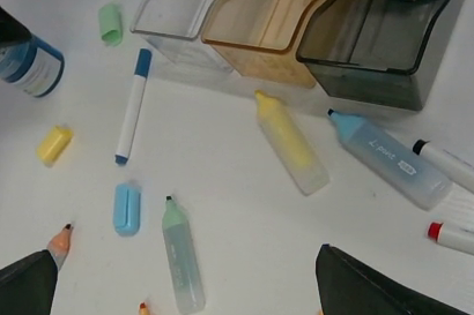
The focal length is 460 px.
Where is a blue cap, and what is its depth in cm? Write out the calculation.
Pixel: (125, 218)
Endpoints: (127, 184), (127, 235)
Span in the image = 235 - 184 = 51 px
Physical span ≈ 4.8 cm
Depth = focal length · physical span / span in the image = 460 · 4.8 / 51 = 43.3 cm
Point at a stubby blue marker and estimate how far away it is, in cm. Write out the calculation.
Pixel: (146, 57)
Endpoints: (120, 164), (146, 50)
Span in the image = √((146 - 120)² + (164 - 50)²) = 117 px
Physical span ≈ 12.2 cm
Depth = focal length · physical span / span in the image = 460 · 12.2 / 117 = 48.0 cm
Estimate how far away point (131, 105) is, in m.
0.457
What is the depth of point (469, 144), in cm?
29.8
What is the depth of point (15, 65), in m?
0.497
